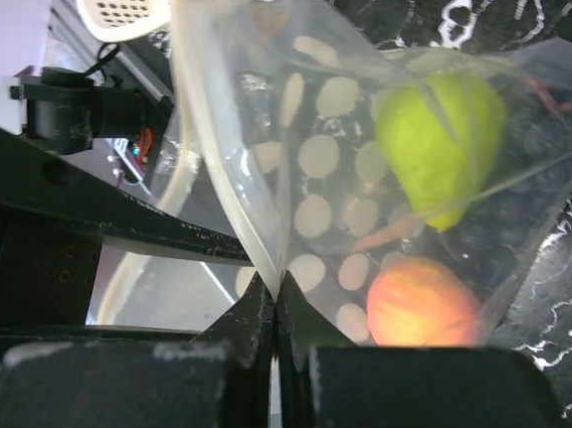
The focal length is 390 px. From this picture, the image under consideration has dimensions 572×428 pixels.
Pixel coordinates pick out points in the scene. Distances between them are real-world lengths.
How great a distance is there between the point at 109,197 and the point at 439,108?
0.698ft

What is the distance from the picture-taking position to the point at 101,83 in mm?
546

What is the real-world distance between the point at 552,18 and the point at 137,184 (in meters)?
0.486

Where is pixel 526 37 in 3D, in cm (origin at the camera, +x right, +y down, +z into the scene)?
(14.9, -10.9, 24.4)

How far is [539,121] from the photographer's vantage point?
0.797 ft

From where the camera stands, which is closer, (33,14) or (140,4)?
(140,4)

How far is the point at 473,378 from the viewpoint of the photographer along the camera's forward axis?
1.27 inches

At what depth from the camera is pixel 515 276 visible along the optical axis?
26.5cm

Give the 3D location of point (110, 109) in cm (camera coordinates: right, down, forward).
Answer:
(-20.6, -12.3, 45.5)

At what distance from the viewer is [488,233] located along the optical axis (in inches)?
10.61

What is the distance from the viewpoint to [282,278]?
0.411 feet

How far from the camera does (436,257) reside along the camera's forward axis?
293 mm

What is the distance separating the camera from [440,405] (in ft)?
0.101

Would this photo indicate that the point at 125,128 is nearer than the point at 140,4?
No

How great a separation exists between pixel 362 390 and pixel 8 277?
132mm

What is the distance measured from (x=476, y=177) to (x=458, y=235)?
45 millimetres

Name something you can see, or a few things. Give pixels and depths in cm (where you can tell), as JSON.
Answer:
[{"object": "clear polka-dotted zip-top bag", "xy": [334, 130]}, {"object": "yellow-green apple", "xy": [439, 145], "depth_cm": 25.6}]

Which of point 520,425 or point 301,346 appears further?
point 301,346
